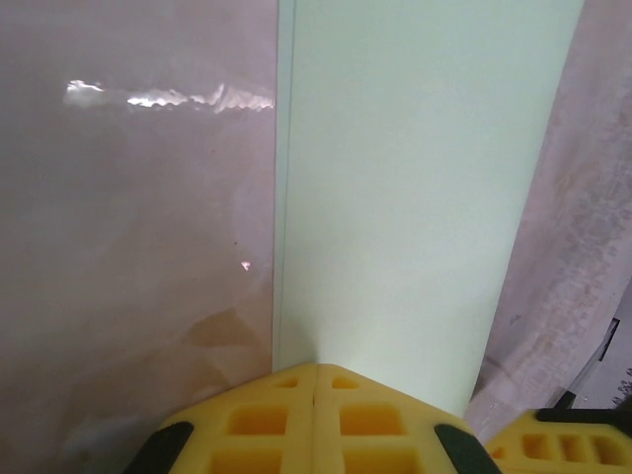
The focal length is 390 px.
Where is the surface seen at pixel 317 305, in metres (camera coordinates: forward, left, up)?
(0.078, -0.002, -0.013)

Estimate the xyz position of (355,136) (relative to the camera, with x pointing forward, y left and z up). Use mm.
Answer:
(68, -8, 18)

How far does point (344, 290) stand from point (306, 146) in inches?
1.31

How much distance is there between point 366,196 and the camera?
0.247 ft

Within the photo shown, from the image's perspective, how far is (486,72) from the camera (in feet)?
0.283

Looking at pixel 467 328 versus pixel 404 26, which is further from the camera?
pixel 467 328

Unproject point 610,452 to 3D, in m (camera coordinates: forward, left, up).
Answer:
(0.131, -0.102, -0.072)

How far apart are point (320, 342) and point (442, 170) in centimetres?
4.7

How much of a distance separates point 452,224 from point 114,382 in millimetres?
83

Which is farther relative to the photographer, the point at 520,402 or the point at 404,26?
the point at 520,402

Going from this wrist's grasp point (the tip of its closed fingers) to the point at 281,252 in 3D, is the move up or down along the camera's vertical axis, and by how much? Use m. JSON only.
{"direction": "up", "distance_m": 0.032}

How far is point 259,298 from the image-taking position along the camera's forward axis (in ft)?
0.222

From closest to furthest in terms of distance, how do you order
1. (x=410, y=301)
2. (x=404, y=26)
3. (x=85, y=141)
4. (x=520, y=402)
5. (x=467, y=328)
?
(x=85, y=141), (x=404, y=26), (x=410, y=301), (x=467, y=328), (x=520, y=402)

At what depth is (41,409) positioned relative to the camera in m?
0.055

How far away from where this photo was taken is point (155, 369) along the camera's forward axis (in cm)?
6.0

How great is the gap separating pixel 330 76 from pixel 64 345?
5.5 centimetres

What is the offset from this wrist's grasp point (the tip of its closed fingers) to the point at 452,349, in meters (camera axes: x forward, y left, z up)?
(0.038, -0.048, -0.003)

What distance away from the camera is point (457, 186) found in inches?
3.75

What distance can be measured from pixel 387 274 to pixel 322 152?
0.037 metres

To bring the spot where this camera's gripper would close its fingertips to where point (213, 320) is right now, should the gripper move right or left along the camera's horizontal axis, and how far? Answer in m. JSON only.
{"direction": "left", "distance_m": 0.017}

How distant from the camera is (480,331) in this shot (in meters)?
0.145

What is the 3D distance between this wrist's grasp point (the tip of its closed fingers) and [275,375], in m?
0.016

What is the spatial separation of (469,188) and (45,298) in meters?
0.092

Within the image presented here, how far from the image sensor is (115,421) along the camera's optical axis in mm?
60

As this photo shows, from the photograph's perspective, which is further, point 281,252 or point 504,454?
point 504,454

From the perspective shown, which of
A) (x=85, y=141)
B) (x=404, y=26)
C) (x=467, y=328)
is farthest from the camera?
(x=467, y=328)

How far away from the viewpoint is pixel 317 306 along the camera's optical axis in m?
0.078
